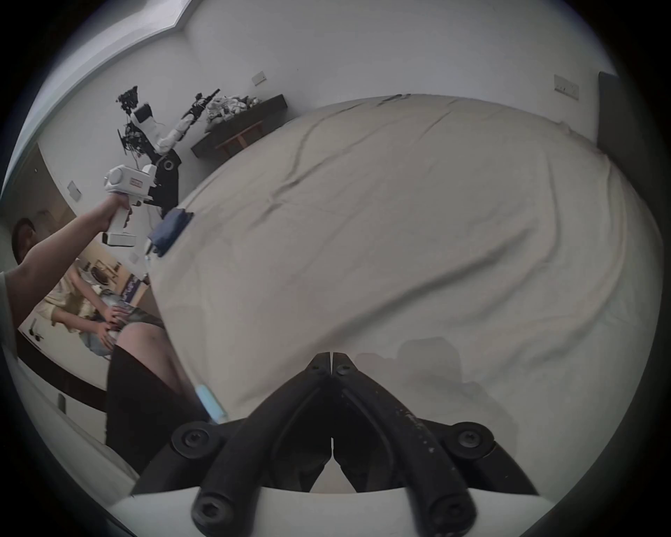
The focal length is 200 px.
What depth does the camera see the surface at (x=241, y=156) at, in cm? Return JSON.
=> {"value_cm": 84.9}
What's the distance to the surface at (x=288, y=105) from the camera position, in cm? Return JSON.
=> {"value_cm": 128.7}
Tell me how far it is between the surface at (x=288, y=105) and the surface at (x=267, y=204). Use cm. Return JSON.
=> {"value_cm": 158.1}
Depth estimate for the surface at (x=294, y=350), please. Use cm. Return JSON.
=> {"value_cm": 18.0}
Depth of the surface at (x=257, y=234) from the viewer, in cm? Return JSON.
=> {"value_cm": 31.7}
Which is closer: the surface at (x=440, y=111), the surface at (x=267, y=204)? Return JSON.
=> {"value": "surface at (x=267, y=204)"}
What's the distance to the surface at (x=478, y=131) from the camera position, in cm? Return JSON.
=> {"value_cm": 35.5}
